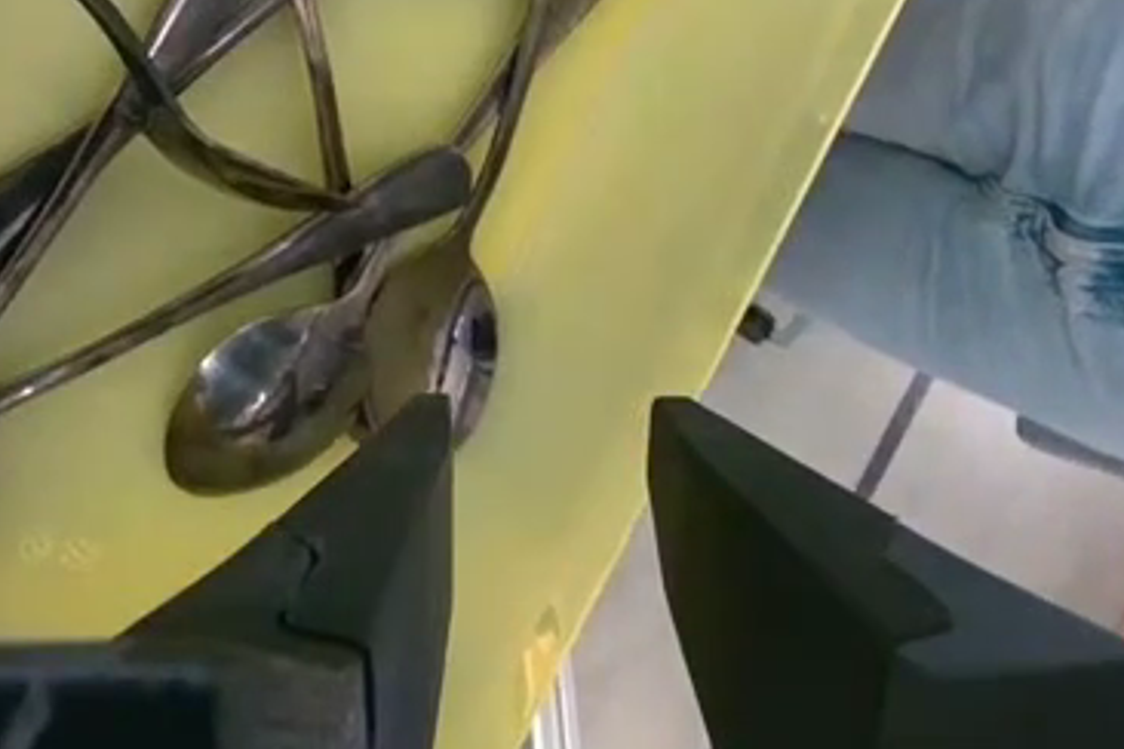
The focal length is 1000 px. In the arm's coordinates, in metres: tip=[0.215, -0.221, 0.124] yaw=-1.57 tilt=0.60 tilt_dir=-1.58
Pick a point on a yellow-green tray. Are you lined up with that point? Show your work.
Yellow-green tray: pixel (704, 167)
Where the gripper would land if lowered straight down: (169, 183)
Gap right in the picture ≈ 0.116 m
Gap up in the picture ≈ -0.006 m
Picture right, in the arm's axes = (cos(yaw), sin(yaw)) = (cos(-1.57), sin(-1.57)) = (0.001, -1.000)
Picture up, in the arm's axes = (-sin(yaw), cos(yaw)) = (1.000, 0.001)
Move = gap right × picture right + gap up × picture up = 0.116 × (0.001, -1.000) + (-0.006) × (1.000, 0.001) = (-0.006, -0.116) m
New position = tip + move = (0.215, -0.221) + (-0.006, -0.116) = (0.209, -0.337) m
Length of the move = √((-0.006)² + (-0.116)²) = 0.116 m
Lined up (within 0.02 m)? 0.116 ≥ 0.02, so no
